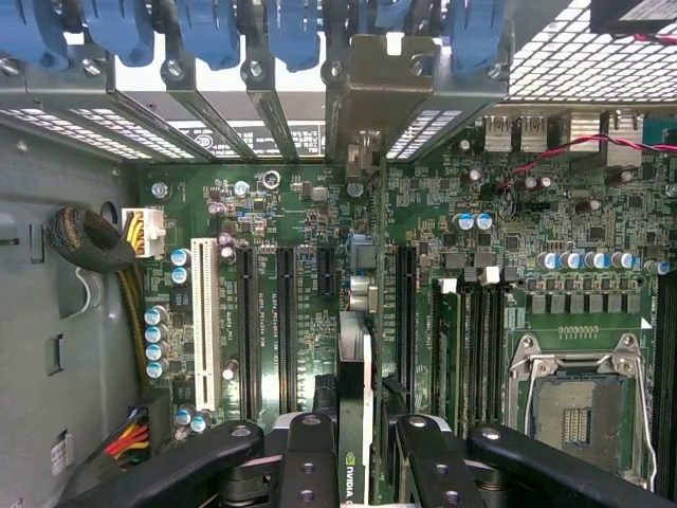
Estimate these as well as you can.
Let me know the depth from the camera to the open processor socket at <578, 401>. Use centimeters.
22.5
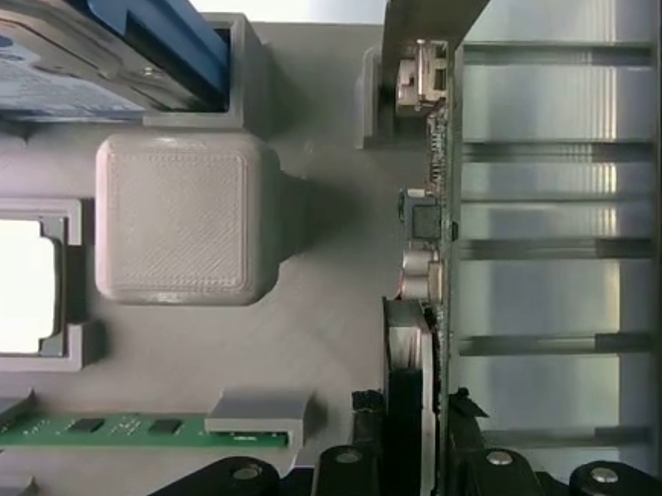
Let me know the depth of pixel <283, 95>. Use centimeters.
23.8
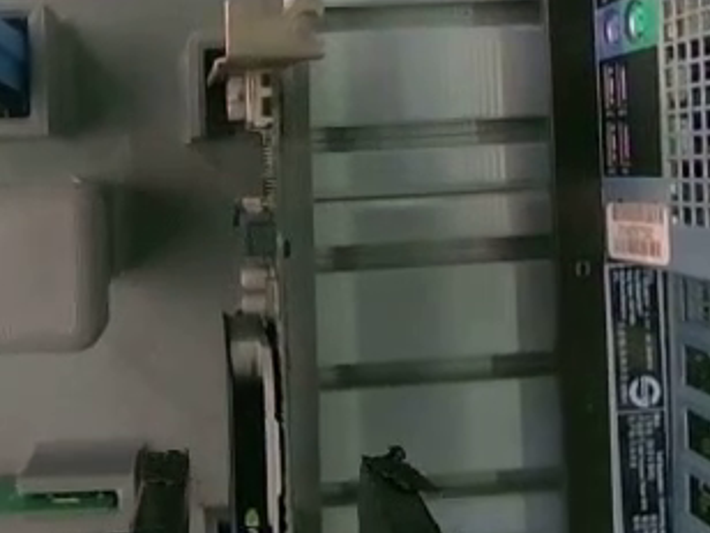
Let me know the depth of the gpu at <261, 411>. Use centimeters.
22.3
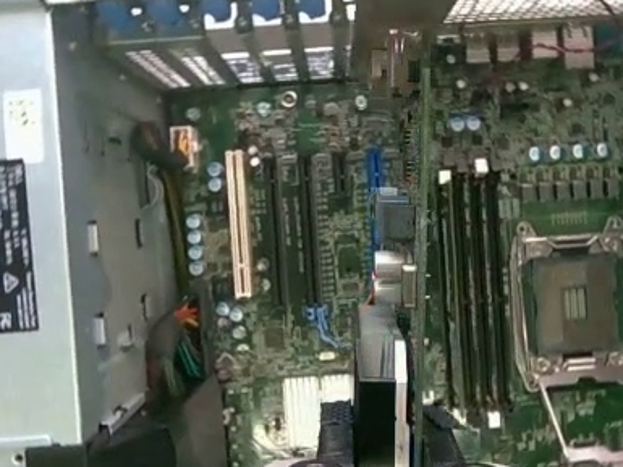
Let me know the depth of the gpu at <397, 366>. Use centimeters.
13.2
